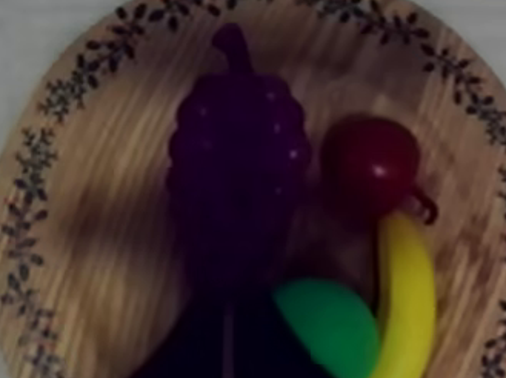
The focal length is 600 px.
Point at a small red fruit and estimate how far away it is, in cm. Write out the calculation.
Location: (371, 148)
Edges: (377, 219), (383, 119)
Apparent size = √((383 - 377)² + (219 - 119)²) = 100 px
Real size ≈ 4.8 cm
Depth = focal length · real size / apparent size = 600 · 4.8 / 100 = 28.8 cm
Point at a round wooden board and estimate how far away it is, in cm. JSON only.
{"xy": [83, 281], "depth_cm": 28.8}
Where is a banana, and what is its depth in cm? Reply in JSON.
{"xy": [406, 312], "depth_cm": 27.4}
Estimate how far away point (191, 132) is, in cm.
26.4
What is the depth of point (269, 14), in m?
0.308
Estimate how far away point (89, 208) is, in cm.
29.1
